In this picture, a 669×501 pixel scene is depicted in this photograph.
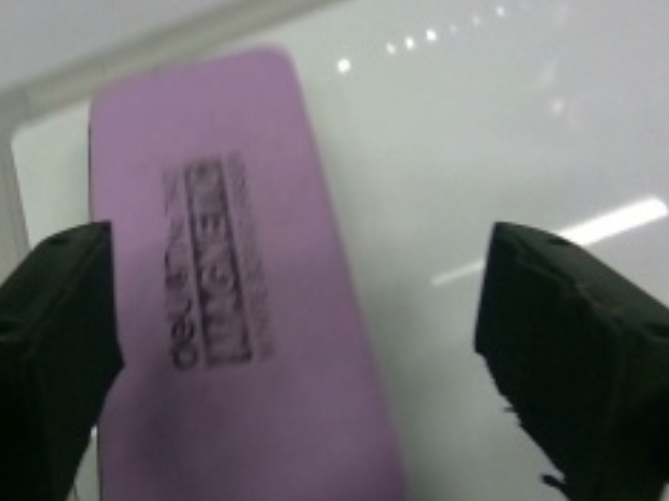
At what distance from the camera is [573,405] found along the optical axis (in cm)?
8.1

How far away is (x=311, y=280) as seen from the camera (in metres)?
0.12

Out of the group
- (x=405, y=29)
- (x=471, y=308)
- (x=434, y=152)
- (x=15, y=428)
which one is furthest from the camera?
(x=405, y=29)

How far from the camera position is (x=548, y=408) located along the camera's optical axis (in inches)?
3.41

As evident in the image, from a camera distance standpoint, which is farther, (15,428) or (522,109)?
(522,109)

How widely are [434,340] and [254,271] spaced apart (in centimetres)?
4.3

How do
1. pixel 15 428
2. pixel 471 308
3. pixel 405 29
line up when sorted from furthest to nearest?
pixel 405 29
pixel 471 308
pixel 15 428

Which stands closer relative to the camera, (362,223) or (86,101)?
(362,223)

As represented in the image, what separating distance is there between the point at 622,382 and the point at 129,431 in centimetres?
6.7

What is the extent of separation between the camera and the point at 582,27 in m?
0.18

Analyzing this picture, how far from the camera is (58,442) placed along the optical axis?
0.226 ft

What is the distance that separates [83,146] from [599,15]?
15.1 centimetres

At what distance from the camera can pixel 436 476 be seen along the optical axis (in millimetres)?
127

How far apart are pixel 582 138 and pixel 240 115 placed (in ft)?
0.28

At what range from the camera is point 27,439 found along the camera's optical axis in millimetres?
65

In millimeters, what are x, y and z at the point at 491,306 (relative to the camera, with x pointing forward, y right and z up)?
(100, 24, -9)

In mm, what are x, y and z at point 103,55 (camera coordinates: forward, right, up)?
(188, -74, 62)

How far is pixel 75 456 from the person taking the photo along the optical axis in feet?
0.24

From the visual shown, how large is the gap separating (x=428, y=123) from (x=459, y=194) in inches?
0.92

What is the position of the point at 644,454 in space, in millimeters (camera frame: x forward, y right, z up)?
(76, 35, -23)

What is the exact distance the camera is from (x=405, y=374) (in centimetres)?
13.7

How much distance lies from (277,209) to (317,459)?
52 millimetres
